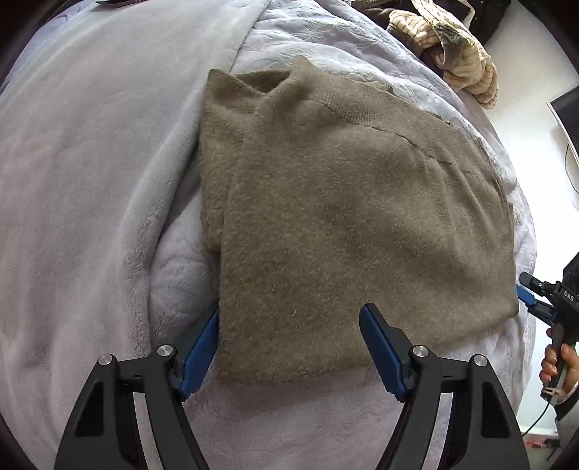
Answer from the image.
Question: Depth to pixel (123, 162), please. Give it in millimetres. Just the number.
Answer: 125

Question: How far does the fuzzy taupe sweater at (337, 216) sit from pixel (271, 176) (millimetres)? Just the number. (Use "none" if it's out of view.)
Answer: 49

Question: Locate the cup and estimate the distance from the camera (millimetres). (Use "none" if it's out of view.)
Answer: none

